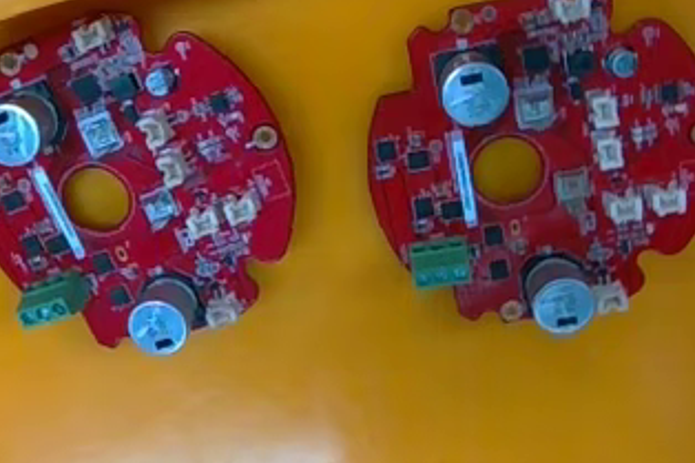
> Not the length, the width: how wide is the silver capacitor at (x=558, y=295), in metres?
0.016 m
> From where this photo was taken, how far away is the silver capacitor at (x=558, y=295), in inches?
9.1 in
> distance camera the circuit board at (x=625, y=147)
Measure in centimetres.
22.8 cm
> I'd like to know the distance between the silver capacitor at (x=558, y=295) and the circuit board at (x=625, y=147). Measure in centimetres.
4.3 cm
